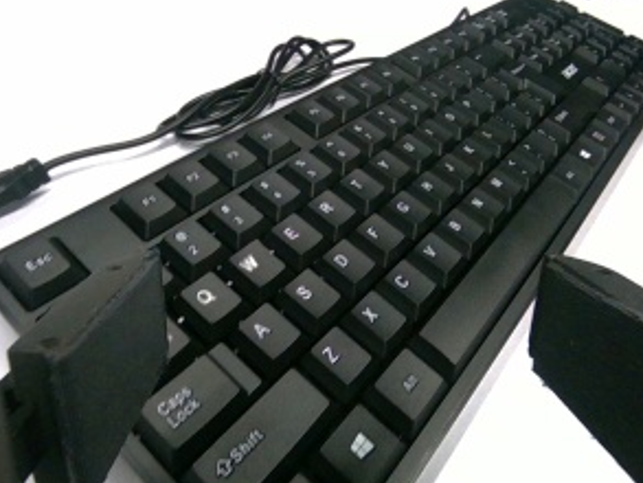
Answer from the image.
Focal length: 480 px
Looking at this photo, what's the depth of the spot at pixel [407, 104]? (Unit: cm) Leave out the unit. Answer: 22.9
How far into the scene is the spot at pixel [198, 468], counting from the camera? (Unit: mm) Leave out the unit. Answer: 109
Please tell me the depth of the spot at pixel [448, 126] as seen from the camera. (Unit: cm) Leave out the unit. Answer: 22.6
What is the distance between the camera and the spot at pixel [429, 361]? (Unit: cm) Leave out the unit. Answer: 14.7
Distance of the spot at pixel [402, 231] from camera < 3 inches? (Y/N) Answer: N.
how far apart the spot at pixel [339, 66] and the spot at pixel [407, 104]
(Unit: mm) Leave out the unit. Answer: 60
